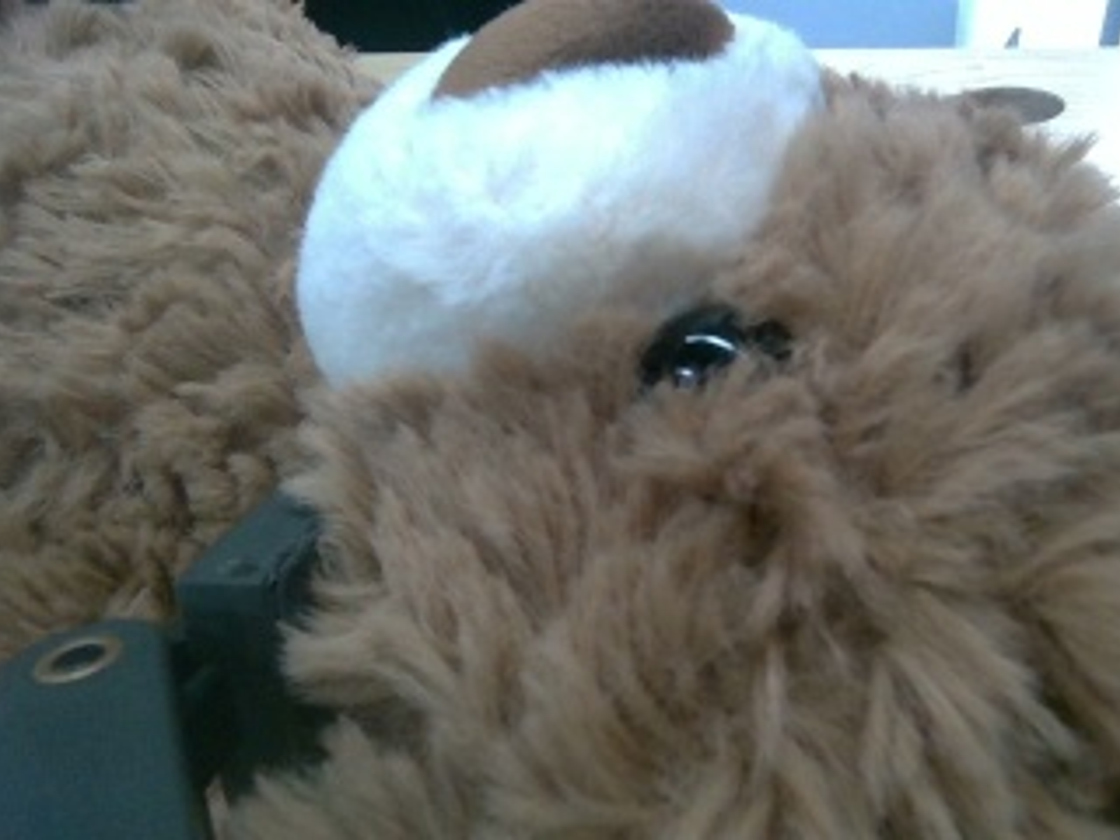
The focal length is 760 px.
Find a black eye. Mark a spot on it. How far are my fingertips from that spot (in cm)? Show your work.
Where the fingertips would meet: at (723, 463), depth ~ 11.2 cm
Black eye: at (705, 337), depth ~ 7.2 cm
Ahead = object depth - fingertip depth = 7.2 - 11.2 = -4.0 cm
Right of the fingertips ~ -0.5 cm
Down from the fingertips ~ -1.4 cm
Total distance = sqrt(ahead**2 + right**2 + down**2) = sqrt((-4.0)**2 + (-0.5)**2 + (-1.4)**2) = 4.3 cm
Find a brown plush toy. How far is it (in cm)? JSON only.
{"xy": [817, 481], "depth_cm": 6.4}
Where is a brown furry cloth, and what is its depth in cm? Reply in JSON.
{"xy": [162, 236], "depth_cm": 10.3}
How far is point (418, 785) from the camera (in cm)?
6.4
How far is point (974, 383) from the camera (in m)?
0.07
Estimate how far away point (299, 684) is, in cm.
6.8
